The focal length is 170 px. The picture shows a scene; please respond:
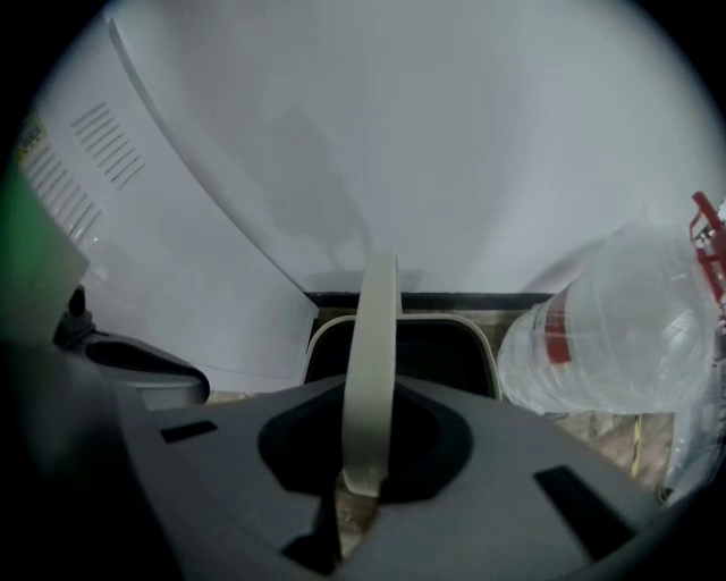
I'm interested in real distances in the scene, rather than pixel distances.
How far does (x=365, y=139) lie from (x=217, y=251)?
0.274 meters

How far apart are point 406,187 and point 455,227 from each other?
0.100 meters

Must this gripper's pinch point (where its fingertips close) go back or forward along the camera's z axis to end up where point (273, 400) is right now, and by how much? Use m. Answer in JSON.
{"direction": "back", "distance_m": 0.049}

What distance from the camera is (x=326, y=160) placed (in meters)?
0.169

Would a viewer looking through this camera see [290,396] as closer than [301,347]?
Yes

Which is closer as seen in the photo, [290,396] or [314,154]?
[290,396]

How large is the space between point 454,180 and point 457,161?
0.025 meters

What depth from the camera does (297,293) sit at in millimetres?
460

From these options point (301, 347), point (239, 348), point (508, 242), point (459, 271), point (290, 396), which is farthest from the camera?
point (301, 347)

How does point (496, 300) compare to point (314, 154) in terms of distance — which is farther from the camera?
point (496, 300)

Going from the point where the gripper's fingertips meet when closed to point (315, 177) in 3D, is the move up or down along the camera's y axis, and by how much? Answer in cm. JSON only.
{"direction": "up", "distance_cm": 19.4}

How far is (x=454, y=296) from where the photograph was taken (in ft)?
1.358

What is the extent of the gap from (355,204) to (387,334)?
0.195 metres

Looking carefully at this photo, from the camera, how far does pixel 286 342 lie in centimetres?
41.1

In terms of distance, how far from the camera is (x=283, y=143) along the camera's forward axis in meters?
0.149

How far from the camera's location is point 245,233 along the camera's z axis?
28.7 cm

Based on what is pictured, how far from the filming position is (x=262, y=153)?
0.520 ft

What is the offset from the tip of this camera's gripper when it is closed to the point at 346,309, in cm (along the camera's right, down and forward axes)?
(-5.6, 1.6, 44.8)

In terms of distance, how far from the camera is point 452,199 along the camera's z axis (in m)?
0.193

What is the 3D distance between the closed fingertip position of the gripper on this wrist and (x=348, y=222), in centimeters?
21.6

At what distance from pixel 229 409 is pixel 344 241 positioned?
281 mm

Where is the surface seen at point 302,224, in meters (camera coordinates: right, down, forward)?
(-0.105, -0.107, 0.264)

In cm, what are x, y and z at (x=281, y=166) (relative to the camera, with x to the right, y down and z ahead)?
(-10.5, -15.4, 17.5)

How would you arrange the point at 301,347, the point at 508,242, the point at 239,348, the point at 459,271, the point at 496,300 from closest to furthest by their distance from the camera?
the point at 508,242 → the point at 239,348 → the point at 459,271 → the point at 496,300 → the point at 301,347

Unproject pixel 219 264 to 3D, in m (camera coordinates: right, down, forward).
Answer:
(-0.243, -0.039, 0.231)

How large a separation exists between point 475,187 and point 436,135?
0.082m

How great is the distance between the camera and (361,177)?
0.612 ft
